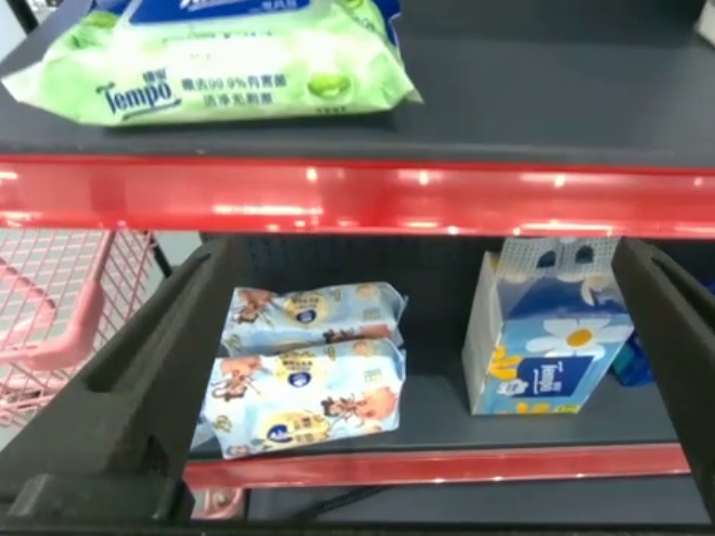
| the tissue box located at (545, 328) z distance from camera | 465mm |
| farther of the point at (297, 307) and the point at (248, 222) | the point at (297, 307) |
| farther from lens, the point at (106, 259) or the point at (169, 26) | the point at (106, 259) |
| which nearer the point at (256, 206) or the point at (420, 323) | the point at (256, 206) |
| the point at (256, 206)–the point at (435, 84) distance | 142mm |
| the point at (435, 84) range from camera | 313mm |
